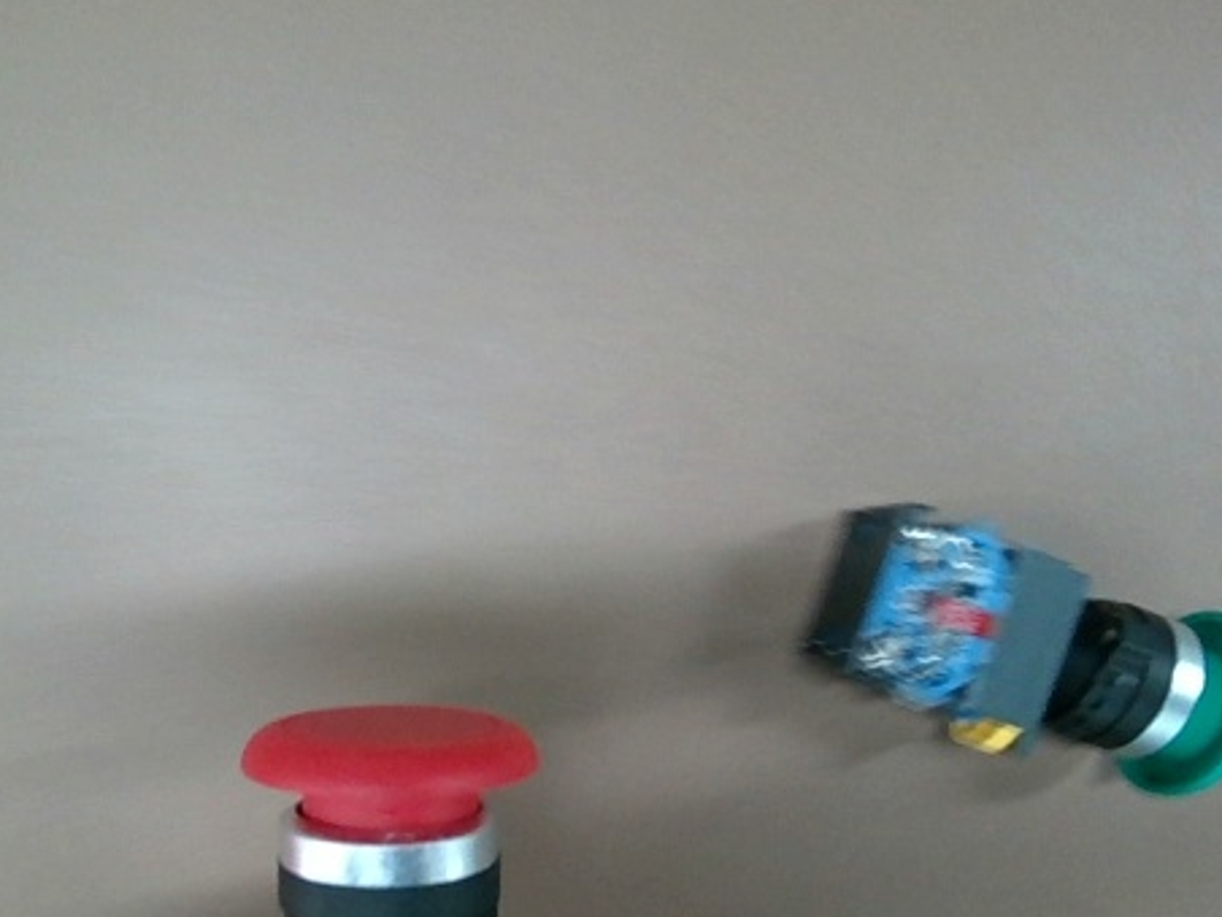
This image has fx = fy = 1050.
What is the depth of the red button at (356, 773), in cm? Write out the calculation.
Physical size ≈ 4.0 cm
Endpoints: (247, 773), (531, 773)
Apparent size = 531 - 247 = 284 px
Distance from the camera = focal length * physical size / apparent size = 1050 * 4.0 / 284 = 14.8 cm
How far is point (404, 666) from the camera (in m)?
0.215
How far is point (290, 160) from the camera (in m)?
0.206
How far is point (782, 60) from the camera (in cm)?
21.1
